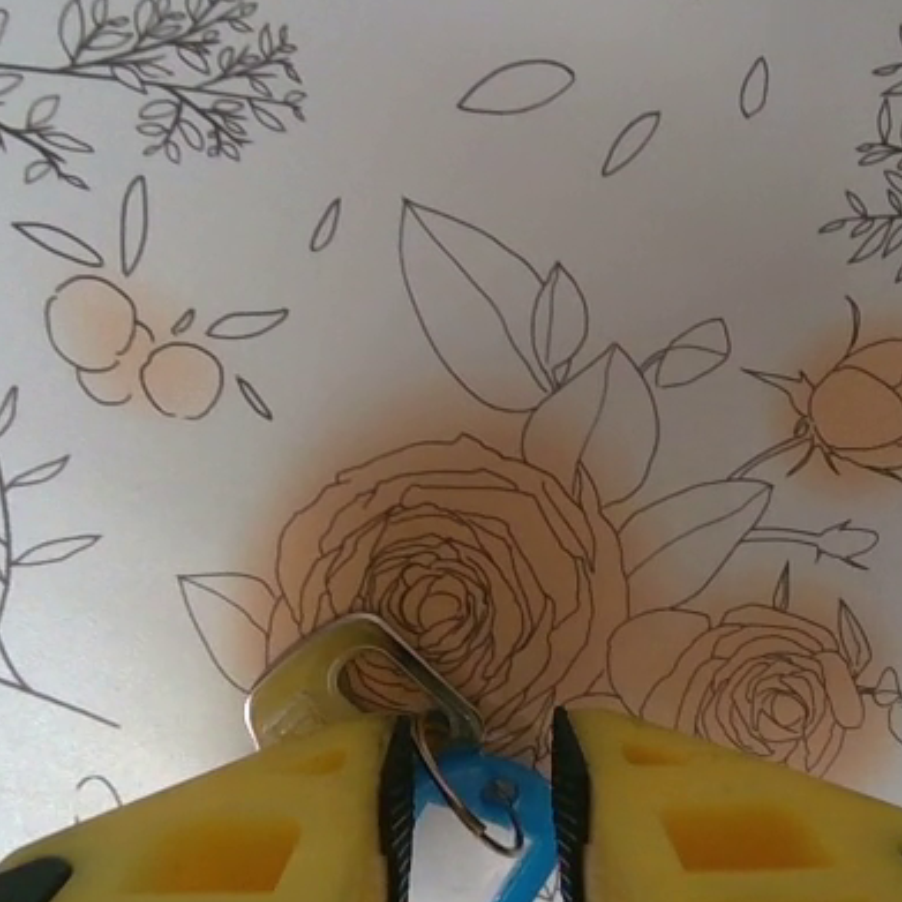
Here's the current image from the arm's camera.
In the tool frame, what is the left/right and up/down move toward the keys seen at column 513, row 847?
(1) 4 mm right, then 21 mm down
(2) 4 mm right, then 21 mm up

1

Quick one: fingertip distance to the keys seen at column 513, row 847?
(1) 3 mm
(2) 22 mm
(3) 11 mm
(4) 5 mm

2

